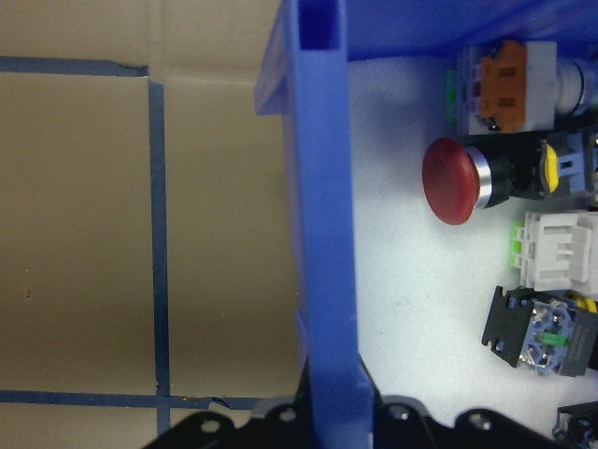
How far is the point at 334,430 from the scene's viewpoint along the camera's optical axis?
109 millimetres

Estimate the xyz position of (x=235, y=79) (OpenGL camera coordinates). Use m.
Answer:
(-0.045, 0.097, -0.291)

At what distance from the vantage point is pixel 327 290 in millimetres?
102

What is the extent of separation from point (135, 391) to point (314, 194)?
29.3 centimetres

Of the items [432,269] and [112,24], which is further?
[112,24]

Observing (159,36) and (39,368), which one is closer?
(159,36)

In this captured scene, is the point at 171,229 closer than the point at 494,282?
No

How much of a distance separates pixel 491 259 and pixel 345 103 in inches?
7.23

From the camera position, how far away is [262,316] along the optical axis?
318 mm

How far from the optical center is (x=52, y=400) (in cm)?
32.4

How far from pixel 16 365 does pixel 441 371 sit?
11.89 inches

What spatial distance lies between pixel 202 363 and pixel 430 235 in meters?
0.19

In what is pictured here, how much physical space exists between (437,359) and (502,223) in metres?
0.09

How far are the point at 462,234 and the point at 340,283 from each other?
0.16m

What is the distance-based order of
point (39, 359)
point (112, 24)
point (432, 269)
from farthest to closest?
point (39, 359) → point (112, 24) → point (432, 269)

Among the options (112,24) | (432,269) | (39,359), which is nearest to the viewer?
(432,269)

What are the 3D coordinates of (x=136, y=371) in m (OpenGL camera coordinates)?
(-0.124, -0.110, -0.322)

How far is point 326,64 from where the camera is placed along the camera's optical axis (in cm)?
9.4

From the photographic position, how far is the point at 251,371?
0.33 m

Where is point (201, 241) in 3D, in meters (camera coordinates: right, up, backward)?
(-0.072, -0.013, -0.308)

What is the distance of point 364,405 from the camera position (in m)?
0.11

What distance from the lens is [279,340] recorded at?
0.32 metres

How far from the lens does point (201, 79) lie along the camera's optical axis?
29.1 centimetres
